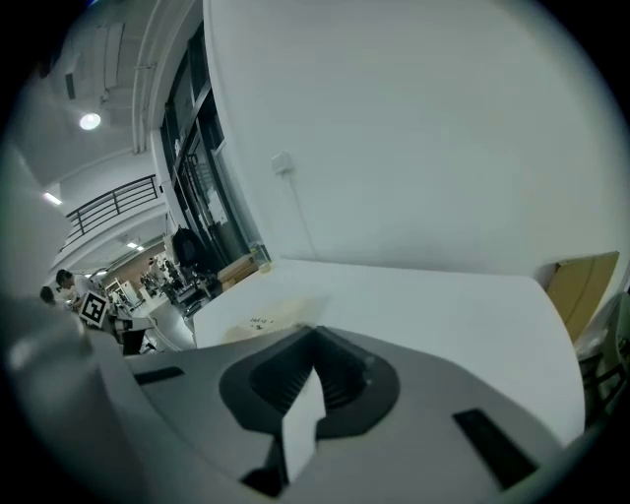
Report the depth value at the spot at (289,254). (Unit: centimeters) Roughly 90 centimeters
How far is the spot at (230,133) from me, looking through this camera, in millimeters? Roughly 660 millimeters
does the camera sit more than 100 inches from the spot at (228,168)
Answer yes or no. No
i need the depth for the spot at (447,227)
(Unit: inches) Roughly 14 inches
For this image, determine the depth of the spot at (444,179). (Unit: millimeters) Roughly 312 millimeters
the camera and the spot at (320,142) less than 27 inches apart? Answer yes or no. Yes
